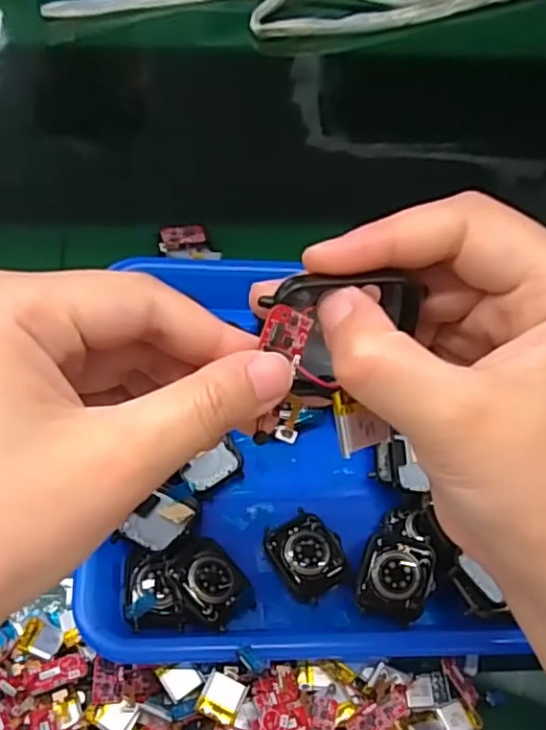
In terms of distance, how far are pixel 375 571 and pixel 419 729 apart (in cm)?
8.0

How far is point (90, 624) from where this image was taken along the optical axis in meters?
0.27

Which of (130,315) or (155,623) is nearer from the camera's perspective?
(130,315)

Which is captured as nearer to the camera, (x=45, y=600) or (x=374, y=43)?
(x=45, y=600)

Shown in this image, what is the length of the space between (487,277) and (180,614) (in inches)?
8.20

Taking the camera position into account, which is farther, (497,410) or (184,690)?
(184,690)

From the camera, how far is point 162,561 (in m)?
0.30

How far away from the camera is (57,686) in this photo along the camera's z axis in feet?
0.88

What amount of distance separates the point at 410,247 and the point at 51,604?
256 millimetres

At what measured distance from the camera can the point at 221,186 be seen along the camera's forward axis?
1.17 m

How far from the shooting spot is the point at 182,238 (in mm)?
469

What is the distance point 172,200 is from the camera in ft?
3.99

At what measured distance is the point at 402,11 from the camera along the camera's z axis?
2.236 feet

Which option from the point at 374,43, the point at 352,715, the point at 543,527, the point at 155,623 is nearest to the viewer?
the point at 543,527

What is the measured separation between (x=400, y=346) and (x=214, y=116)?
1063 millimetres

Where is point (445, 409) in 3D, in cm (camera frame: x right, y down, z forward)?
(4.5, 1.4, 17.1)

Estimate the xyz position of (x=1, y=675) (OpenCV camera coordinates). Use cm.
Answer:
(-13.2, 14.9, 26.9)

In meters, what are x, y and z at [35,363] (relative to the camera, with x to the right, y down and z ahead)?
(-0.054, 0.001, 0.143)

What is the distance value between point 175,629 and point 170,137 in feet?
3.32

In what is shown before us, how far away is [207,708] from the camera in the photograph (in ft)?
0.83

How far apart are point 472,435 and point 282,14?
0.61m

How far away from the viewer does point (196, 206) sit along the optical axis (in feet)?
3.99

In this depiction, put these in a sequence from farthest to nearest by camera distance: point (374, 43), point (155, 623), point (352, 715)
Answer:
point (374, 43) → point (155, 623) → point (352, 715)
